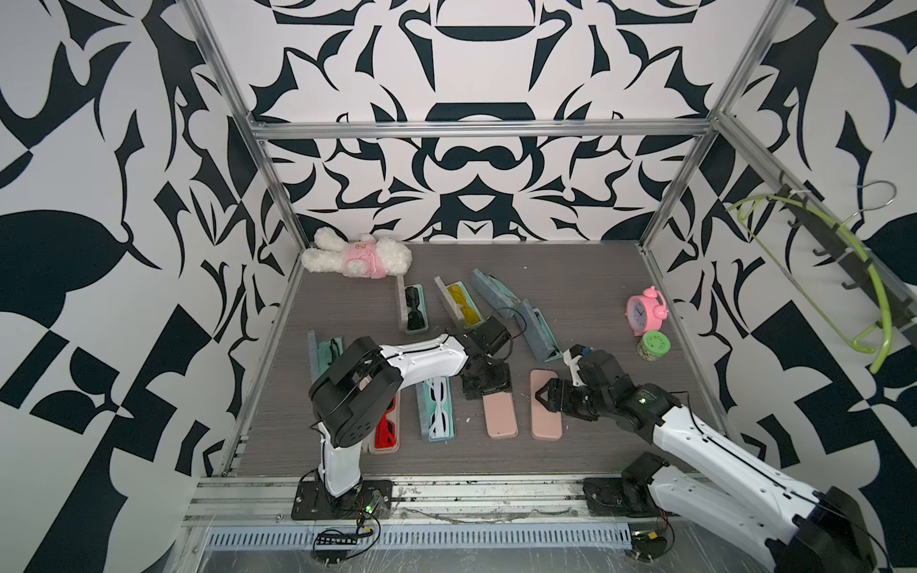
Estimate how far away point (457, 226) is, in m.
1.22
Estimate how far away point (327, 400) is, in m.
0.49
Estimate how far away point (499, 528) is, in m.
0.72
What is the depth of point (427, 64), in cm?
83.4
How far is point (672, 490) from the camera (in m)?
0.60
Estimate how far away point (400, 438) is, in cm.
82.7
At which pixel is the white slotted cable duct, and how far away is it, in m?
(405, 536), 0.713 m
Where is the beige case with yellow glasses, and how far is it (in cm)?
(462, 307), 104.7 cm
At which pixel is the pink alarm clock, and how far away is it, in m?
(645, 313), 0.945 m
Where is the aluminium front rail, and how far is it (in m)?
(211, 503), 0.761 m
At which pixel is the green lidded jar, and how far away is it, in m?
(654, 345), 0.938 m
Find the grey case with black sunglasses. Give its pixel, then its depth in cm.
(418, 318), 105.5 cm
